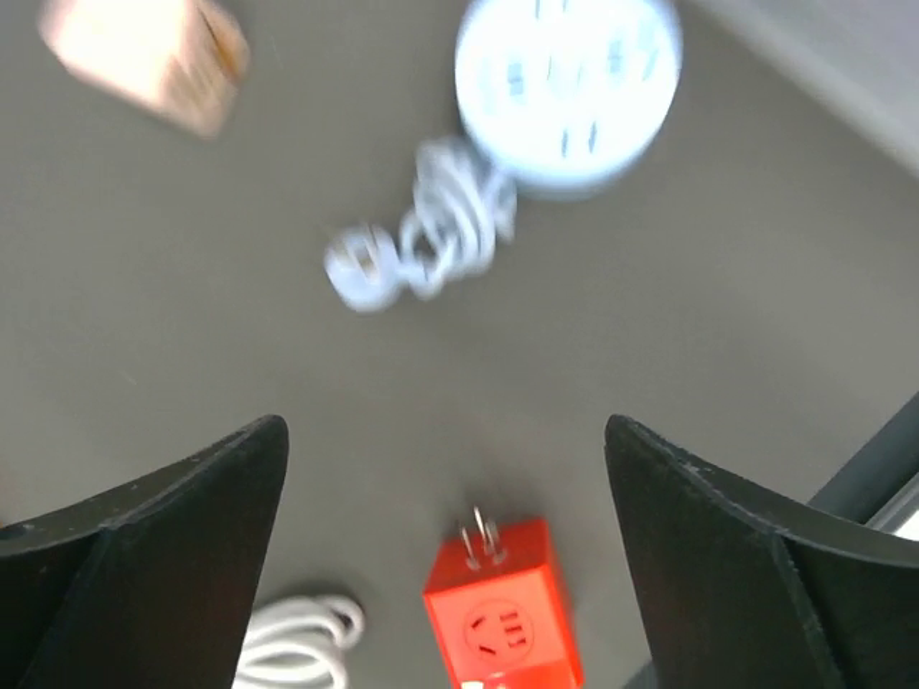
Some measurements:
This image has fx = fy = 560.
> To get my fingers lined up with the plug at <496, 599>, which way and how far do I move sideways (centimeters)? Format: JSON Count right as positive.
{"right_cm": 2.0}
